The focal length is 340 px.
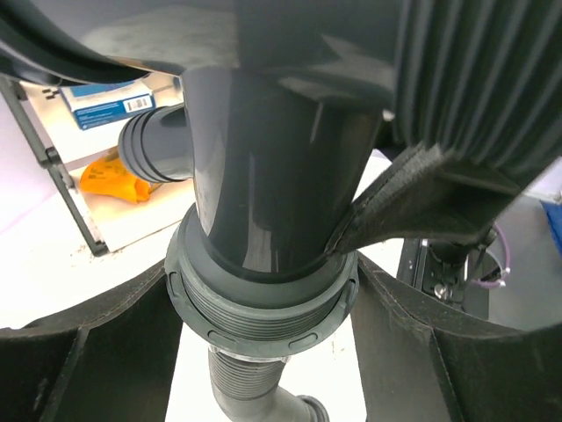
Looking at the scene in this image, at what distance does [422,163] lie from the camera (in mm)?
91

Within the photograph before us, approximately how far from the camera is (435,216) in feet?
0.401

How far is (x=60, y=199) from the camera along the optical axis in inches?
28.09

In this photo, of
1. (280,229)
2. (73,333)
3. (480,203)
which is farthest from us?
(480,203)

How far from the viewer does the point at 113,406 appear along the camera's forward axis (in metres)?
0.080

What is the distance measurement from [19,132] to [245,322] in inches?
28.22

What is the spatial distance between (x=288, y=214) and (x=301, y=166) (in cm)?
1.4

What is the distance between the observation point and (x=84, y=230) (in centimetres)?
60.5

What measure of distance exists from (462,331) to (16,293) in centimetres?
70.2

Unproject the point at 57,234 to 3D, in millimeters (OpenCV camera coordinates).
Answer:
(-433, 37, 653)

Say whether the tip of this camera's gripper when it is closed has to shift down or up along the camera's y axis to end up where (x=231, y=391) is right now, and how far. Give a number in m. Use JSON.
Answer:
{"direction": "down", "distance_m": 0.058}

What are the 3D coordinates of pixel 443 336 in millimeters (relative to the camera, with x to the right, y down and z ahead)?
(29, 22, 61)

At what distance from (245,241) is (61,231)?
702mm

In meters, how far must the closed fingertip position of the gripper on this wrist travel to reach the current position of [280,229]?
0.063

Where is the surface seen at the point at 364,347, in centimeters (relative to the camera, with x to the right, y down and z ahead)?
(2.7, 4.4, 11.4)

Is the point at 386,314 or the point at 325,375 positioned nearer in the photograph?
the point at 386,314

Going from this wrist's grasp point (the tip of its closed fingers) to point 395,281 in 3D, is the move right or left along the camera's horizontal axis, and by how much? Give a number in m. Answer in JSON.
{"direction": "right", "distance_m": 0.041}

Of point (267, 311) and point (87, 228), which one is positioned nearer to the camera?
point (267, 311)

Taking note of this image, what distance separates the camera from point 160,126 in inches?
4.01

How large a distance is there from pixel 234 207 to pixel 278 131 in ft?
0.082

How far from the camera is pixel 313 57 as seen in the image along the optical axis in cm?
5.3

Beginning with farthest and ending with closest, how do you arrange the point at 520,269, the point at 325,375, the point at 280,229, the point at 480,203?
the point at 520,269
the point at 325,375
the point at 480,203
the point at 280,229

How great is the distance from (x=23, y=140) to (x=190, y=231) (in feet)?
2.289

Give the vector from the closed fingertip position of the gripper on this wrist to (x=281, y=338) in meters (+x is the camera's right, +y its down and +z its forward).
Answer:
(0.006, 0.020, -0.043)

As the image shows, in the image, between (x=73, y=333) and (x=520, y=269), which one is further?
(x=520, y=269)

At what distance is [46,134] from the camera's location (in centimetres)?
53.1

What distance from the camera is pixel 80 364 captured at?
6.7 centimetres
